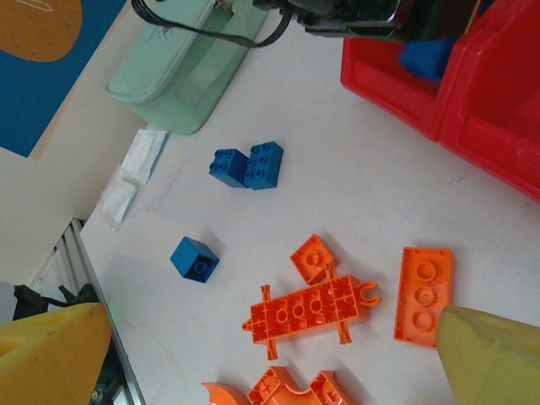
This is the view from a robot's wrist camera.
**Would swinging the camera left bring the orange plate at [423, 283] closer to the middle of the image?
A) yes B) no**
B

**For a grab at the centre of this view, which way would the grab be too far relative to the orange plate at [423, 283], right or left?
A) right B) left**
B

